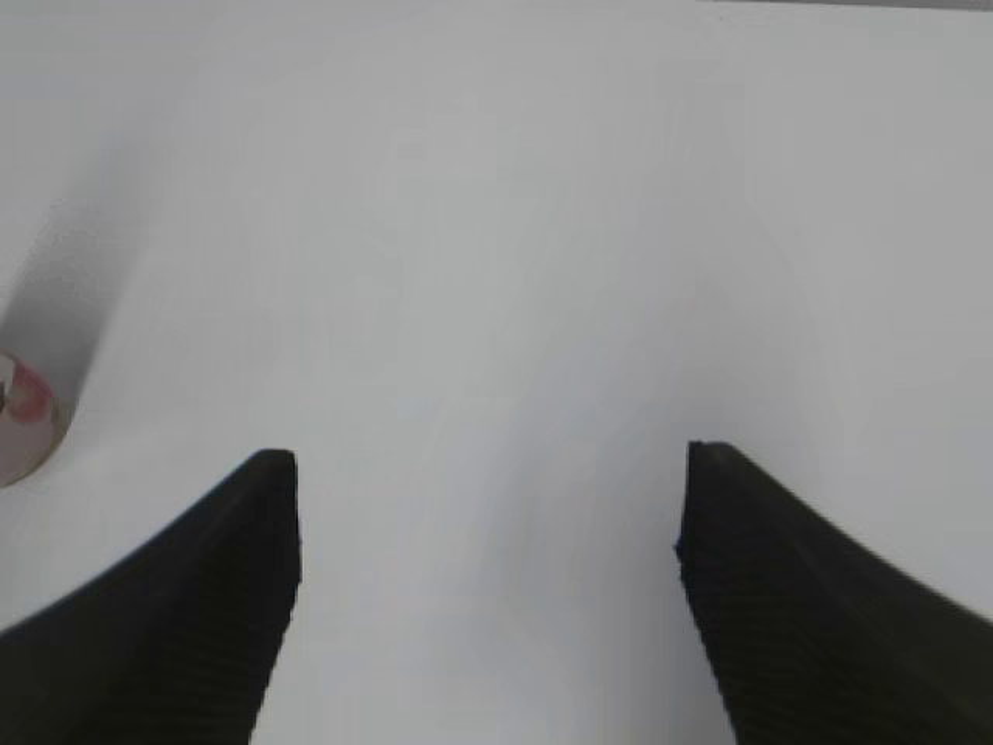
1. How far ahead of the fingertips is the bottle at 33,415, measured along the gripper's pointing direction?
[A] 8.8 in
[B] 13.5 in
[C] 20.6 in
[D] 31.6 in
[A]
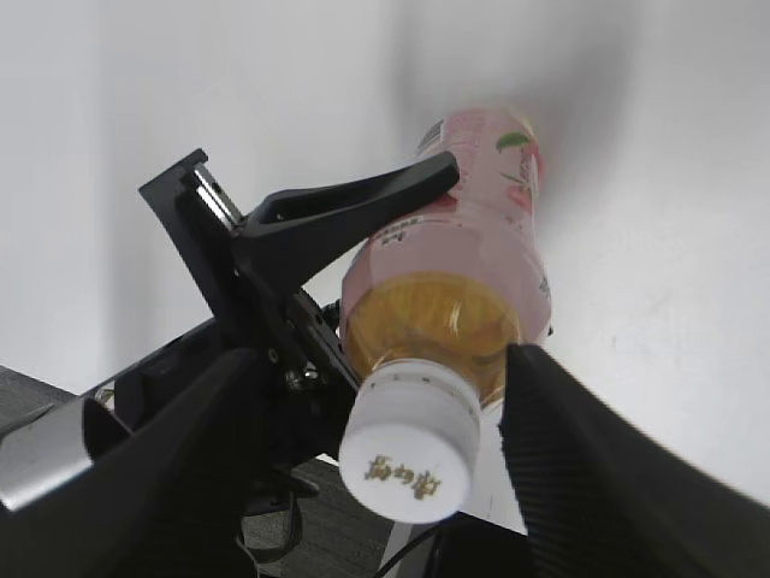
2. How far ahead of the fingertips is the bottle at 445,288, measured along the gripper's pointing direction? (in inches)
0.8 in.
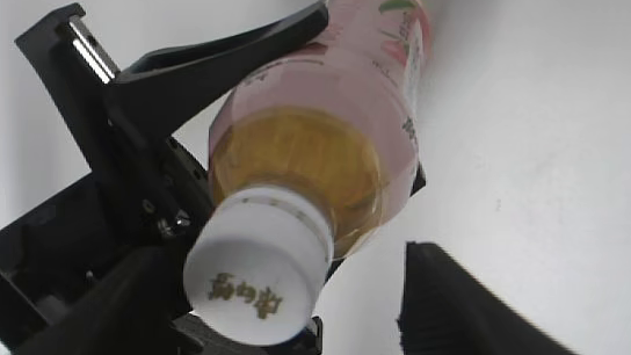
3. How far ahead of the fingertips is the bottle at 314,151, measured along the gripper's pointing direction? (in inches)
0.7 in.
